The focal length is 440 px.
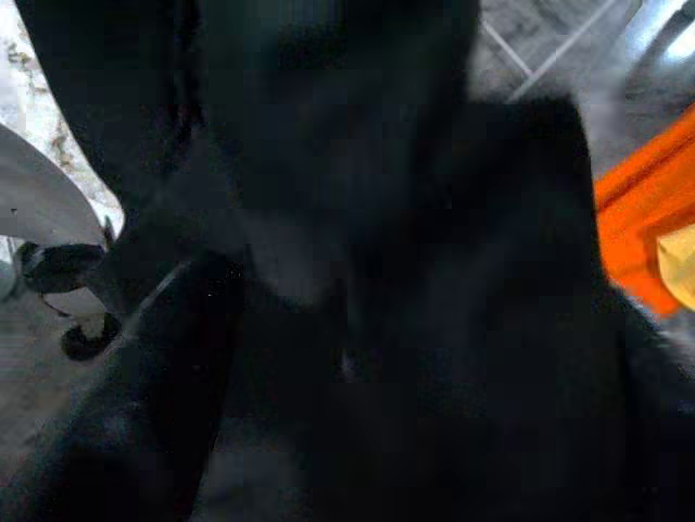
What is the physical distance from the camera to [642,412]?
61 mm

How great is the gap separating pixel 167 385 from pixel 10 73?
3.551ft

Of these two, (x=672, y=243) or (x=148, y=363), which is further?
(x=672, y=243)

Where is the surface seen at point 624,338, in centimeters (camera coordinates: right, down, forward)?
(4.1, 1.2, 6.5)

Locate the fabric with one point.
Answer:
(358, 327)

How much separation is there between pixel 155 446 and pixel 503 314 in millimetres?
51

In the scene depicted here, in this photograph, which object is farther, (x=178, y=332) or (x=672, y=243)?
(x=672, y=243)

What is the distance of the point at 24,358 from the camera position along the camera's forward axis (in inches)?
27.40

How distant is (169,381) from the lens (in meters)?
0.060

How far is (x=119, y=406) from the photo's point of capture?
0.055 meters

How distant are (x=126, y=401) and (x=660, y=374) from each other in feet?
0.233

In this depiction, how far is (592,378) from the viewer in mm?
63

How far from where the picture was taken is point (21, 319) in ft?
2.329

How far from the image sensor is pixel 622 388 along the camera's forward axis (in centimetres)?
6.4

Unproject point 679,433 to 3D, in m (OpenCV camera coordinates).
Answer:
(0.048, 0.026, 0.065)

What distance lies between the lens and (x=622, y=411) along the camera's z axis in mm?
64
